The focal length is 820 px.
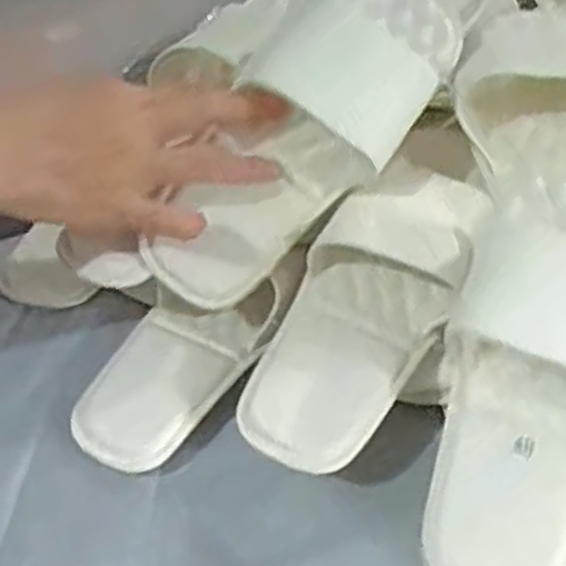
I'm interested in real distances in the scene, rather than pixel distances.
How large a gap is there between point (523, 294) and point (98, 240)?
0.24m

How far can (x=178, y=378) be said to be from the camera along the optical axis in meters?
0.53

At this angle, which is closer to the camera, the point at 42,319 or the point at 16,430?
the point at 16,430

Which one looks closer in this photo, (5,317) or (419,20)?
(419,20)

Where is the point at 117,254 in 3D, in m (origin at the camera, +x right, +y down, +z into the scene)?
(-0.099, -0.017, 0.496)

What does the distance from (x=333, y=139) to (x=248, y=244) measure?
0.268 ft

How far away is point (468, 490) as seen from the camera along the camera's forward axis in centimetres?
43.3

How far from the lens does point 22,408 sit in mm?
540

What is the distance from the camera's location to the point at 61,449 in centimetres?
51.4

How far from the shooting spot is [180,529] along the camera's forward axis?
476 millimetres

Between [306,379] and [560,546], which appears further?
[306,379]

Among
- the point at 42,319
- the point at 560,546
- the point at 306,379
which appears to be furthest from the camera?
the point at 42,319

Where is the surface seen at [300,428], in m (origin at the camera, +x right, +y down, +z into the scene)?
(0.010, 0.083, 0.471)

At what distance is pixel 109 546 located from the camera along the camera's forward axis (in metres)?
0.47

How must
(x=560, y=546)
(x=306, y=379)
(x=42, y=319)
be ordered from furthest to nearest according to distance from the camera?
(x=42, y=319)
(x=306, y=379)
(x=560, y=546)

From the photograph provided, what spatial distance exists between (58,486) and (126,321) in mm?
124

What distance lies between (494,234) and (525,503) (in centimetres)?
14.3

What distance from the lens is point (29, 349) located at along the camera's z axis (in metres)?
0.57

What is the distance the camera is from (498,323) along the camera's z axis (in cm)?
43.2

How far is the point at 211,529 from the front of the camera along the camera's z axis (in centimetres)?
47.3

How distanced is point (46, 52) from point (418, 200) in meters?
0.51

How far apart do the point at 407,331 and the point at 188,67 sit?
0.23 m

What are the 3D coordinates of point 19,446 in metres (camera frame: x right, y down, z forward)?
(-0.163, 0.101, 0.521)
